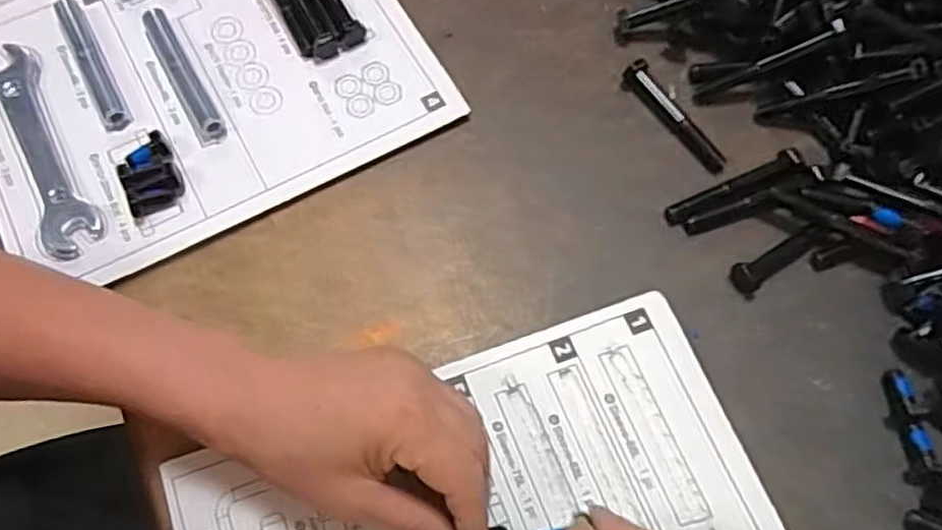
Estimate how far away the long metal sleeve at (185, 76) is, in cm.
44.9
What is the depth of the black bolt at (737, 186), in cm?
41.1
